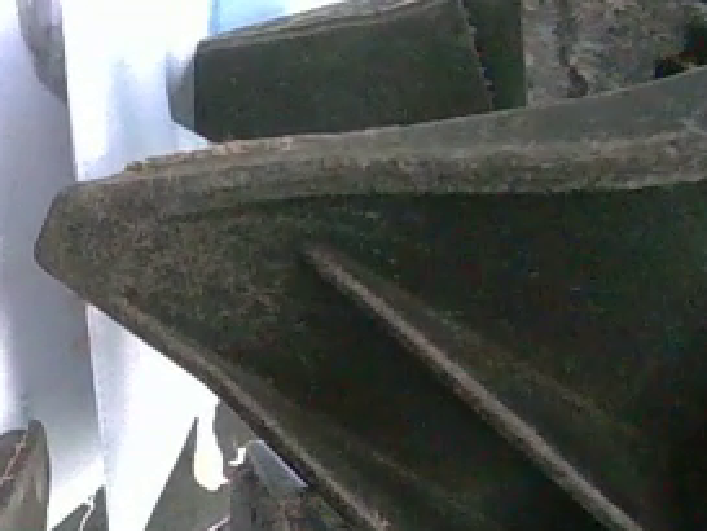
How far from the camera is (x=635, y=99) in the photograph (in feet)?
0.33

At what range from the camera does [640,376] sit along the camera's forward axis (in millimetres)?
114

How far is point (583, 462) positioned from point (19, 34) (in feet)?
0.30

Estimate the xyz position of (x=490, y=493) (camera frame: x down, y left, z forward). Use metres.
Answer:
(0.027, -0.016, 0.125)

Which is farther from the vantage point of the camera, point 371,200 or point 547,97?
point 547,97

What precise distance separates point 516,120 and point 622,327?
0.02 m

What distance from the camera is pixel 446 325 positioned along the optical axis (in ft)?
0.38

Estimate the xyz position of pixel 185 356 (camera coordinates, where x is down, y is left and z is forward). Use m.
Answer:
(0.011, 0.021, 0.125)

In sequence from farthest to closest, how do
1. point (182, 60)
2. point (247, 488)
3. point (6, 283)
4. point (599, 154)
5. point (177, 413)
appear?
point (177, 413) > point (182, 60) > point (6, 283) > point (247, 488) > point (599, 154)

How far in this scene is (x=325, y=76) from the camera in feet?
0.54

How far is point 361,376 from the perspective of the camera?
12.2cm

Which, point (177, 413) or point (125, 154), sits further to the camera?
point (177, 413)

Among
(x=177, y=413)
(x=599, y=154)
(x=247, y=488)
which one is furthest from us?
(x=177, y=413)

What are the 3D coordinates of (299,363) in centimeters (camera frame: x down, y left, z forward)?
(1.2, 0.7, 12.3)

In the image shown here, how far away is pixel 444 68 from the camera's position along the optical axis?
0.16m

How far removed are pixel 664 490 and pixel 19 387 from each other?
0.09 meters

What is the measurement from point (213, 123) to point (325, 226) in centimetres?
6.4

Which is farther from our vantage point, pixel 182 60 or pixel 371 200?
pixel 182 60

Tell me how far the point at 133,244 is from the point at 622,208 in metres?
0.05

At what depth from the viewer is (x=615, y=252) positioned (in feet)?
0.35

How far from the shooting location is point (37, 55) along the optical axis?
14.0 centimetres

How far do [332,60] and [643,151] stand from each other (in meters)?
0.08

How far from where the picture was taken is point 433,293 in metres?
0.11
